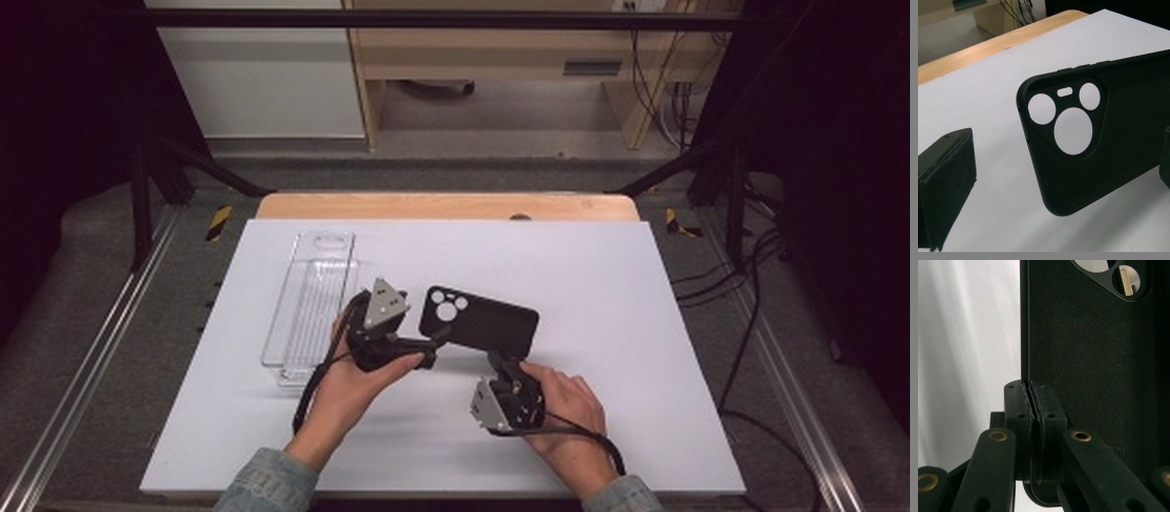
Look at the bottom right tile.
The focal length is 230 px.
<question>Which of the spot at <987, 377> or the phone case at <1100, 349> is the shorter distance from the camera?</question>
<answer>the phone case at <1100, 349></answer>
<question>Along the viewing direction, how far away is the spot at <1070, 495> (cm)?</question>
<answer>6.4 centimeters</answer>
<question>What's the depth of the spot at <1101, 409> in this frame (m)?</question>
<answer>0.113 meters</answer>
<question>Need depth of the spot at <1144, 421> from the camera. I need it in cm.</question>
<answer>11.8 centimeters</answer>
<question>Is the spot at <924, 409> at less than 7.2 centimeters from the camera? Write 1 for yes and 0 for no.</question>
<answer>0</answer>
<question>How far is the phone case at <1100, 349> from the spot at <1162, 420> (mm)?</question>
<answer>45 millimeters</answer>
